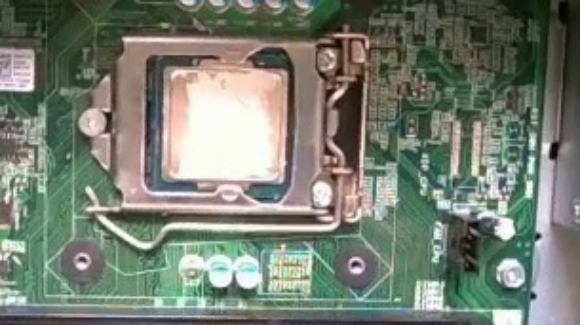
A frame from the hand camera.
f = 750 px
To drag the CPU socket located at (232, 128) across to the green motherboard located at (183, 14), does it go up or down in the image?
1: up 2: down
1
Is the CPU socket located at (232, 128) less wide than 30 mm?
1: Yes 2: No
2
Pick right or left: which way should the green motherboard located at (183, 14) move to be centred horizontally in this photo?
1: left 2: right
2
